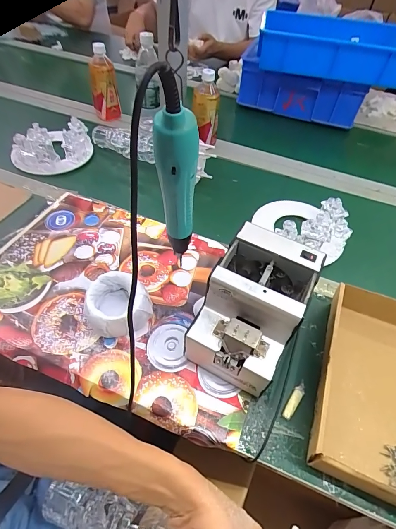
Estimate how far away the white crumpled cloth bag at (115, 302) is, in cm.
49.1
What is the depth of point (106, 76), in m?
0.84
